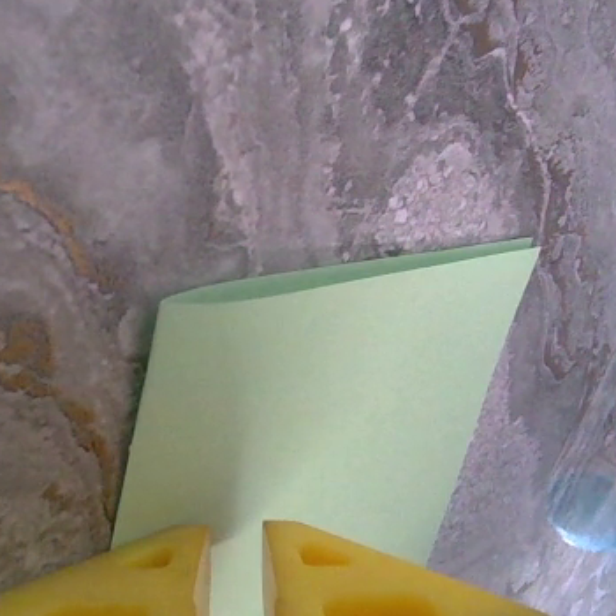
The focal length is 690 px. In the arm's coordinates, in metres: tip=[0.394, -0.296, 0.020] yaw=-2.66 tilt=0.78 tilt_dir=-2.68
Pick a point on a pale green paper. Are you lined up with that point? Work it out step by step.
Pale green paper: pixel (312, 396)
Where the gripper would land if lowered straight down: (216, 548)
Gap right in the image ≈ 0.018 m
Gap up in the image ≈ 0.018 m
Image right, in the arm's axes = (cos(yaw), sin(yaw)) = (cos(-2.66), sin(-2.66)) = (-0.886, -0.463)
Image up, in the arm's axes = (-sin(yaw), cos(yaw)) = (0.463, -0.886)
Move = gap right * image right + gap up * image up = 0.018 * (-0.886, -0.463) + 0.018 * (0.463, -0.886) = (-0.008, -0.024) m
Goal = tip + move = (0.394, -0.296) + (-0.008, -0.024) = (0.386, -0.320) m
Distance to move = sqrt((-0.008)^2 + (-0.024)^2) = 0.025 m
Lined up (within 0.02 m)? 0.025 >= 0.02, so no
